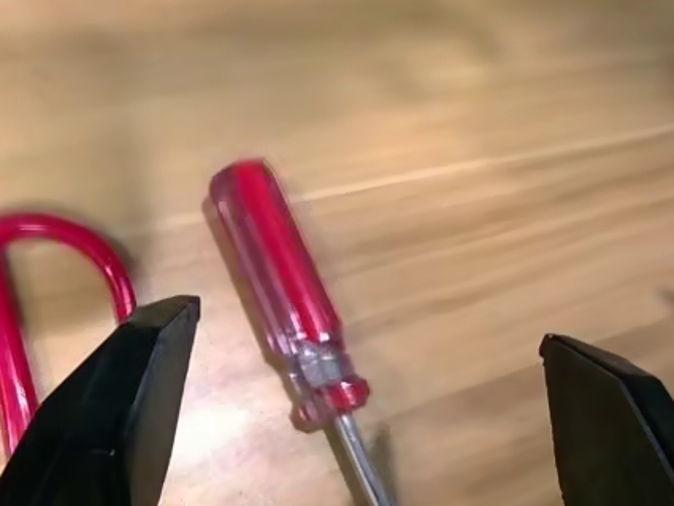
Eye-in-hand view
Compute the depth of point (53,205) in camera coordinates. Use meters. 0.196 meters
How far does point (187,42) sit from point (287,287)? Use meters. 0.105 meters
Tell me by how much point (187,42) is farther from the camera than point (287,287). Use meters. 0.047 meters
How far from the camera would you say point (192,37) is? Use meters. 0.232 meters
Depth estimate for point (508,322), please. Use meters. 0.213 meters
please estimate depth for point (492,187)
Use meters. 0.234 meters
